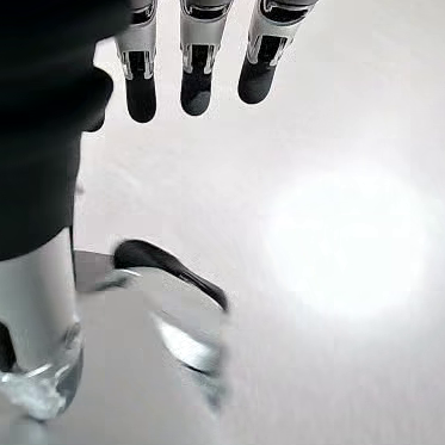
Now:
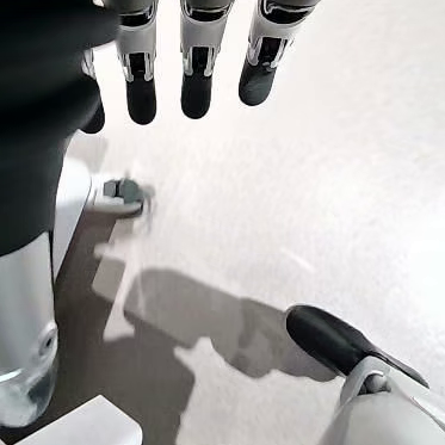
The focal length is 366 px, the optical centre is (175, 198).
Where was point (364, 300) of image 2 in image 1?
[184, 225]
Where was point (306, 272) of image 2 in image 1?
[134, 205]
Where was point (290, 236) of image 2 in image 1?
[120, 172]
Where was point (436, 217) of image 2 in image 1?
[241, 147]
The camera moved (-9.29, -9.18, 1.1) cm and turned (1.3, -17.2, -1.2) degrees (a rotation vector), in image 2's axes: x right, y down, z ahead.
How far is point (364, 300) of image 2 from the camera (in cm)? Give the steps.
In image 1: (184, 225)
Lens distortion: small
Without the rotation = (184, 225) rotated by (-1.3, 17.2, 1.2) degrees = (298, 237)
Disparity in x = 298 - 364 = -66 px
Pixels from centre = 298 - 175 = 123 px
Depth = (focal length * move right - pixels from centre * move ahead) / disparity = (366 * (-9.29) - 123 * 1.1) / (-66) = (-3400.14 - 135.3) / (-66) = -3535.44 / (-66) = 53.6 cm
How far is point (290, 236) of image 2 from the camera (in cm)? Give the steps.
In image 1: (120, 172)
Lens distortion: small
Without the rotation = (120, 172) rotated by (-1.3, 17.2, 1.2) degrees = (231, 180)
Disparity in x = 231 - 290 = -59 px
Pixels from centre = 231 - 175 = 56 px
Depth = (focal length * move right - pixels from centre * move ahead) / disparity = (366 * (-9.29) - 56 * 1.1) / (-59) = (-3400.14 - 61.6) / (-59) = -3461.74 / (-59) = 58.7 cm
